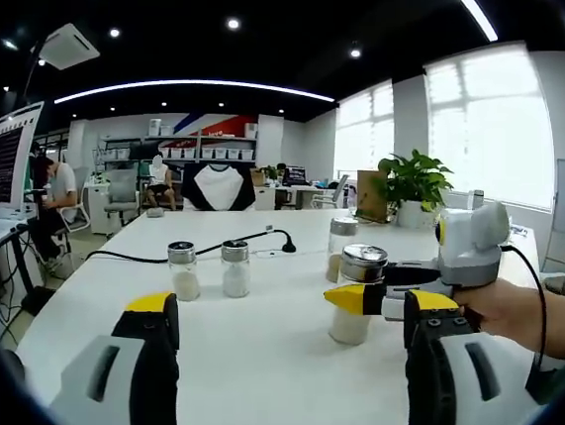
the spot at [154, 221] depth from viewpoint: 729 mm
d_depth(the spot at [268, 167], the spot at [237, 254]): 2927 mm
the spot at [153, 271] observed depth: 355 mm
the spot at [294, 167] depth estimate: 3343 mm
